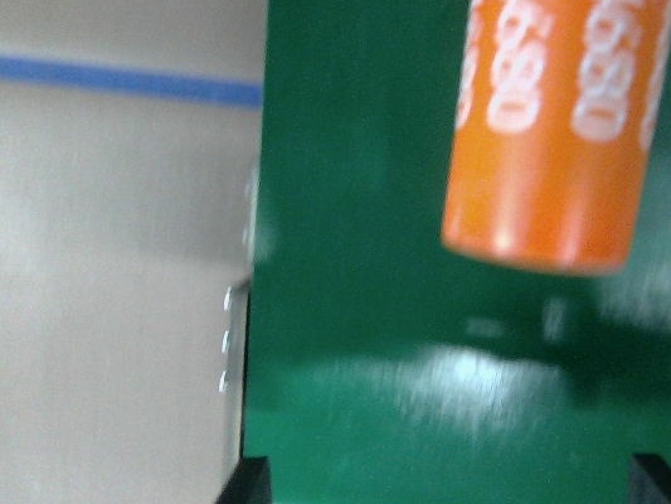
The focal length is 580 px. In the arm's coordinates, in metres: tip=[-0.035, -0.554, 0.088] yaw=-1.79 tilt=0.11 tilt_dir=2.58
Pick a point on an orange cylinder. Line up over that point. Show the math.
Orange cylinder: at (569, 25)
Going straight down, the gripper lands at: (448, 431)
Gap right in the picture ≈ 0.023 m
Gap up in the picture ≈ 0.111 m
Picture right, in the arm's axes = (cos(yaw), sin(yaw)) = (cos(-1.79), sin(-1.79)) = (-0.217, -0.976)
Picture up, in the arm's axes = (-sin(yaw), cos(yaw)) = (0.976, -0.217)
Move = gap right × picture right + gap up × picture up = 0.023 × (-0.217, -0.976) + 0.111 × (0.976, -0.217) = (0.103, -0.047) m
Target = tip + move = (-0.035, -0.554) + (0.103, -0.047) = (0.068, -0.601) m
Distance to move = √(0.103² + (-0.047)²) = 0.113 m
Lined up before the move (within 0.02 m)? 0.113 ≥ 0.02, so no
